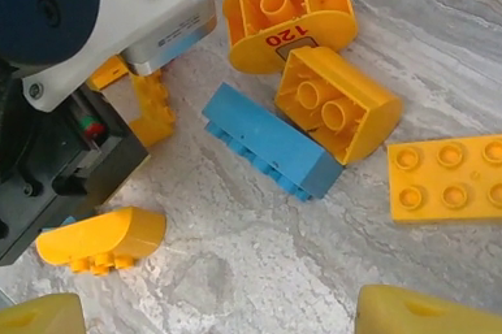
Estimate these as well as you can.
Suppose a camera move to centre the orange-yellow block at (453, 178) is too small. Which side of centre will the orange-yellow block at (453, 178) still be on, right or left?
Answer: right
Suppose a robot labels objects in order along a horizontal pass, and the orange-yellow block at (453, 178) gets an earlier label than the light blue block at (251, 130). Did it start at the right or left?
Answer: right
